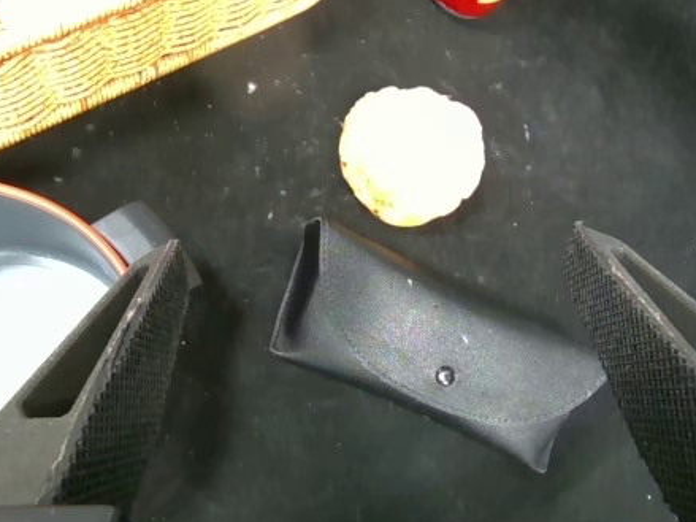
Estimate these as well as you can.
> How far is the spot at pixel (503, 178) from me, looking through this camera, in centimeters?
approx. 32.2 cm
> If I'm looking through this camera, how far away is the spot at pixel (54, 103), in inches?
approx. 9.8 in
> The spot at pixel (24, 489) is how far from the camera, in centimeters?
approx. 6.3 cm
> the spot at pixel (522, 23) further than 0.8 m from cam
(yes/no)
no
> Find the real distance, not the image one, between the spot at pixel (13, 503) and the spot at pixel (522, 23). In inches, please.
approx. 15.5 in
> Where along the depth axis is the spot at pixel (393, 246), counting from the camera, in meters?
approx. 0.292 m
